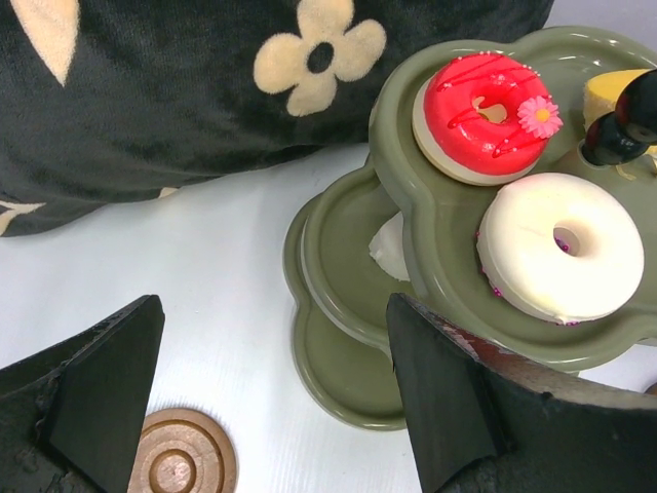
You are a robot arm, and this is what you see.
Can you estimate how wide the red donut at column 486, row 120 actually is?
(A) 1.2 inches
(B) 5.2 inches
(C) 10.7 inches
(D) 2.5 inches
Answer:
D
What's the depth to the yellow cake?
(A) 8.8 inches
(B) 18.7 inches
(C) 39.7 inches
Answer:
A
Can you tell how far the white donut at column 571, row 287 is from the camera?
(A) 7.2 inches
(B) 15.4 inches
(C) 3.3 inches
Answer:
A
Looking at this photo, what's the depth of the red donut at column 486, row 120?
(A) 4.0 inches
(B) 8.1 inches
Answer:
B
